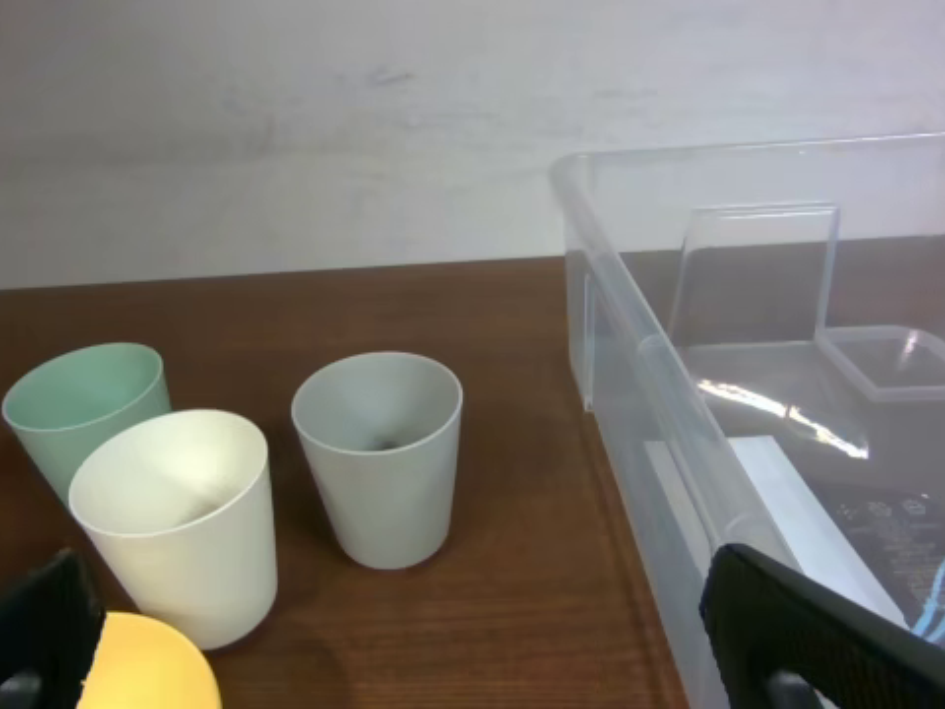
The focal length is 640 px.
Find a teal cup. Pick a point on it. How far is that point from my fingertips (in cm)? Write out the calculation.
Where the fingertips would meet: pixel (401, 582), depth: about 9.5 cm
Teal cup: pixel (93, 392), depth: about 35.4 cm
Ahead = object depth - fingertip depth = 35.4 - 9.5 = 25.9 cm
Right of the fingertips: about -17.4 cm
Down from the fingertips: about -1.4 cm
Straight-line distance = sqrt(ahead^2 + right^2 + down^2) = sqrt(25.9^2 + (-17.4)^2 + (-1.4)^2) = 31.2 cm
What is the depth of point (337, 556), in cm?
32.0
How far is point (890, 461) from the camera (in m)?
0.335
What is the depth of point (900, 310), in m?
0.435
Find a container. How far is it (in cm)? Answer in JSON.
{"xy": [802, 274], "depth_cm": 42.5}
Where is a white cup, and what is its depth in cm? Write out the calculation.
Pixel: (172, 509)
Opposite edges: (134, 427), (266, 613)
Size in the image = sqrt((266 - 134)^2 + (613 - 427)^2) = 228 px
Real size: about 10.1 cm
Distance from the camera = focal length * real size / size in the image = 640 * 10.1 / 228 = 28.4 cm
